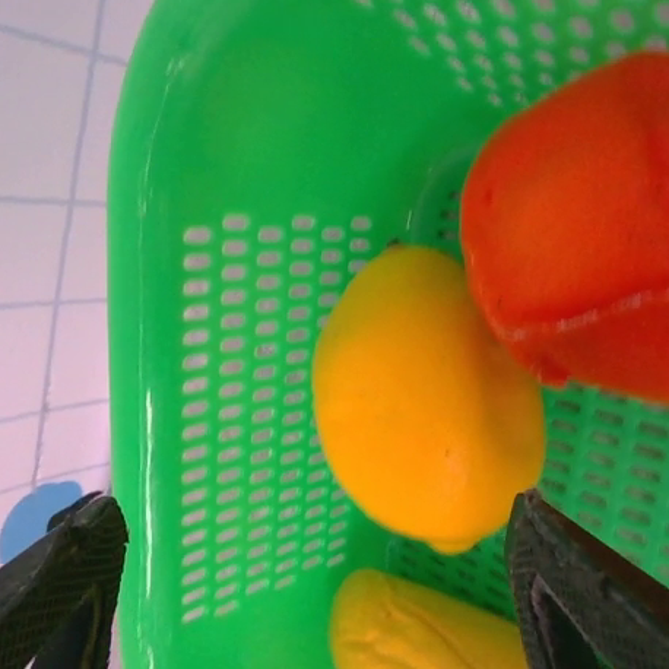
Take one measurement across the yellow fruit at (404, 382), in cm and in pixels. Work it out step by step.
Real span ≈ 7.4 cm
Endpoints: (345, 291), (500, 528)
Span in pixels = √((500 − 345)² + (528 − 291)²) = 283 px
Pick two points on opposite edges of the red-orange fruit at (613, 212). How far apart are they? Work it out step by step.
Real span ≈ 6.0 cm
Endpoints: (613, 63), (613, 390)
Span in pixels = 390 − 63 = 327 px
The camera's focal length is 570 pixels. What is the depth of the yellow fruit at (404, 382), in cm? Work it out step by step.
Depth = focal length × real span ÷ span in pixels = 570 × 7.4 ÷ 283 = 14.9 cm
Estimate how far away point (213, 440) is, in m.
0.18
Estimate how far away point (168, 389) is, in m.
0.17
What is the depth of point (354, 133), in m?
0.17
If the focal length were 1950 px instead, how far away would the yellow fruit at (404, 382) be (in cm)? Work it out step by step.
Depth = focal length × real span ÷ span in pixels = 1950 × 7.4 ÷ 283 = 51.0 cm
